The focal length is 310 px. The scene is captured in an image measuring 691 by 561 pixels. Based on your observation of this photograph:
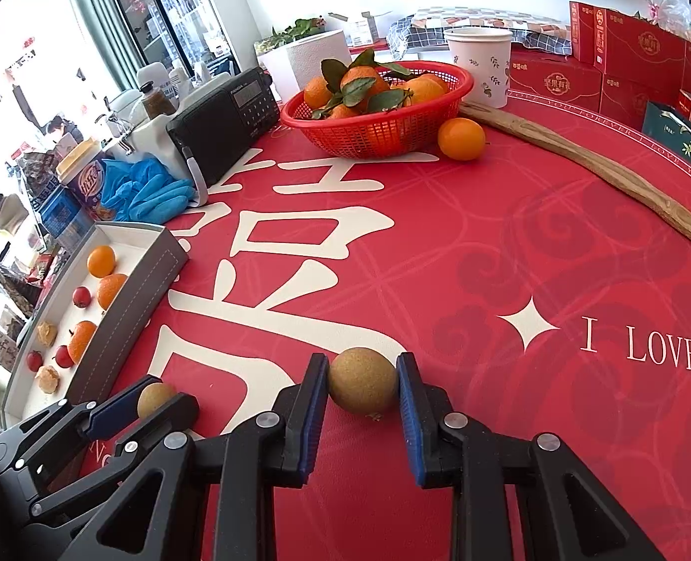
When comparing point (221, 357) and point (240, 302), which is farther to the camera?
point (240, 302)

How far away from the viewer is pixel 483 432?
69mm

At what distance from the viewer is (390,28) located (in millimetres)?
1148

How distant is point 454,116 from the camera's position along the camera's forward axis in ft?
0.707

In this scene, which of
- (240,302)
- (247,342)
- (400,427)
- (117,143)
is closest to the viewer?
(400,427)

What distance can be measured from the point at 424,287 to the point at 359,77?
0.166m

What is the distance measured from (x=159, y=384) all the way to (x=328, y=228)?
0.141 m

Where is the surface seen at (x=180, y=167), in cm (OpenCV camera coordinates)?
(-18.6, -12.6, 29.1)

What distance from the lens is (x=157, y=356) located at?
0.176 m

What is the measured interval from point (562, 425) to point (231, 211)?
0.277 meters

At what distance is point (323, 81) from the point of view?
0.246 m

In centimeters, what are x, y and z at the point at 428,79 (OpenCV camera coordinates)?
(5.8, -14.8, 18.5)

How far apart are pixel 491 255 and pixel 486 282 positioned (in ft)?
0.063

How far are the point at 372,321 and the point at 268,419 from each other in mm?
80

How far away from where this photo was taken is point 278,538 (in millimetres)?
94

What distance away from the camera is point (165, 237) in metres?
0.204

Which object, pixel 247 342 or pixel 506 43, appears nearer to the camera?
pixel 247 342

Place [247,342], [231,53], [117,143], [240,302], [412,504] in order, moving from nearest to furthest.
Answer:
1. [412,504]
2. [247,342]
3. [240,302]
4. [117,143]
5. [231,53]

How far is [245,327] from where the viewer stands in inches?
6.64

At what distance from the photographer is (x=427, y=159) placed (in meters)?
0.221

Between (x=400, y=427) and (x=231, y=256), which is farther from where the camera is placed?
(x=231, y=256)

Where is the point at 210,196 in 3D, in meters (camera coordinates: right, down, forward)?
(-0.140, -0.086, 0.289)

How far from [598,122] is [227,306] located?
0.382 metres
